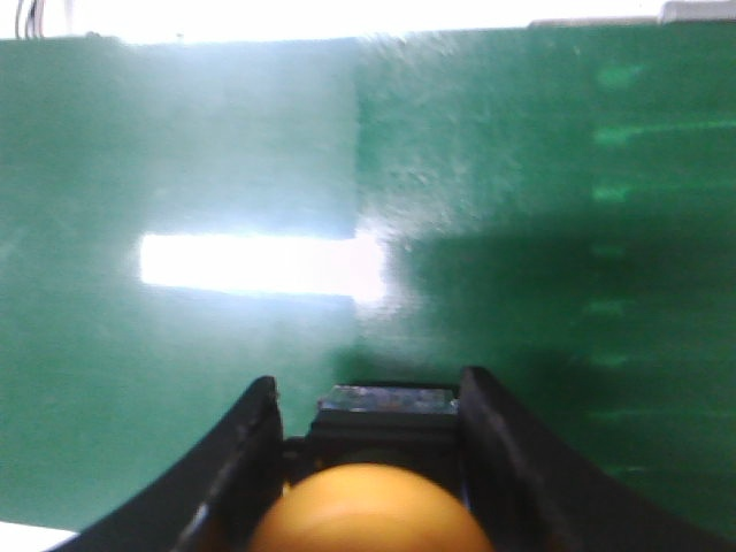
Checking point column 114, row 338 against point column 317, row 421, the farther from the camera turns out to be point column 114, row 338.
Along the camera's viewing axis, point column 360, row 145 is 16.0 cm out.
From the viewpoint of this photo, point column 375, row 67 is 16.0 cm away.
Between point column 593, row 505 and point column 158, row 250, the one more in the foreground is point column 593, row 505.
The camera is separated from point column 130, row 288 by 17.0 cm.
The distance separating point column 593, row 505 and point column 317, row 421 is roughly 5.6 cm.
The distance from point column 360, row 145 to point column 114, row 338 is 9.3 cm.
